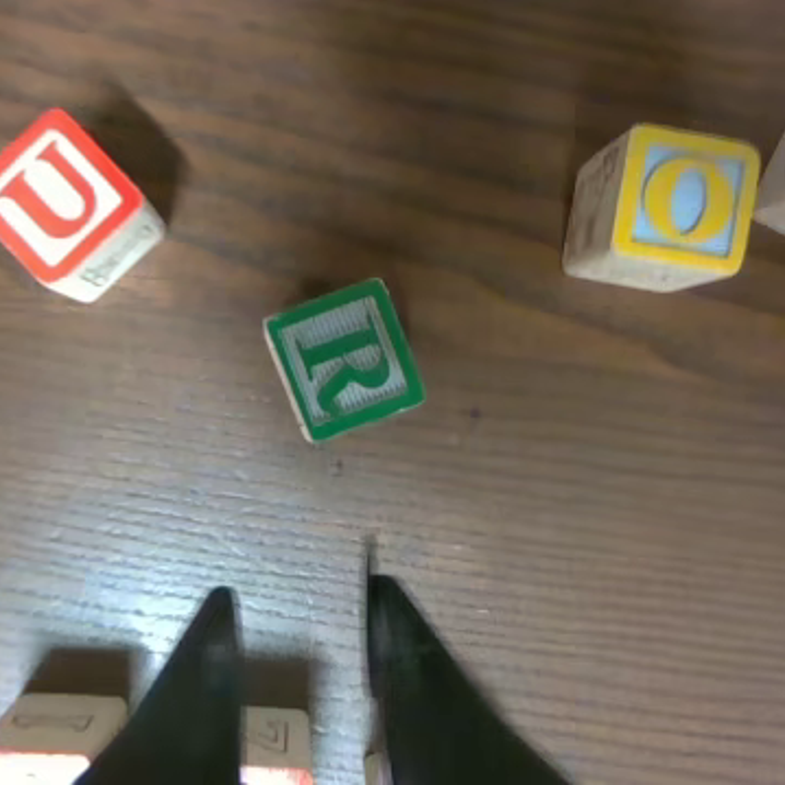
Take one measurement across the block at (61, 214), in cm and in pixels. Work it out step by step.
Actual span ≈ 3.0 cm
Endpoints: (16, 256), (114, 165)
Span in the image = √((114 - 16)² + (256 - 165)²) = 134 px
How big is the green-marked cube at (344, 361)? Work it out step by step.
Actual span ≈ 2.9 cm
Endpoints: (320, 297), (367, 422)
Span in the image = √((367 - 320)² + (422 - 297)²) = 134 px
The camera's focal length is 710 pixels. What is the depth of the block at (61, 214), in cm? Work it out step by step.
Distance = focal length × actual span / span in the image = 710 × 3.0 / 134 = 15.9 cm
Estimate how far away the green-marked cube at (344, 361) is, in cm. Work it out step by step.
Distance = focal length × actual span / span in the image = 710 × 2.9 / 134 = 15.4 cm
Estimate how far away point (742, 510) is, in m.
0.186
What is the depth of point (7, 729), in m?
0.169
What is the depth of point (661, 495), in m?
0.186
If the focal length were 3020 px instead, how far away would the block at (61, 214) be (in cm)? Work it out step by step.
Distance = focal length × actual span / span in the image = 3020 × 3.0 / 134 = 67.6 cm
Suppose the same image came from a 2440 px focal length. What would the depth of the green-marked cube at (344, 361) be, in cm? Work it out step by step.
Distance = focal length × actual span / span in the image = 2440 × 2.9 / 134 = 52.8 cm
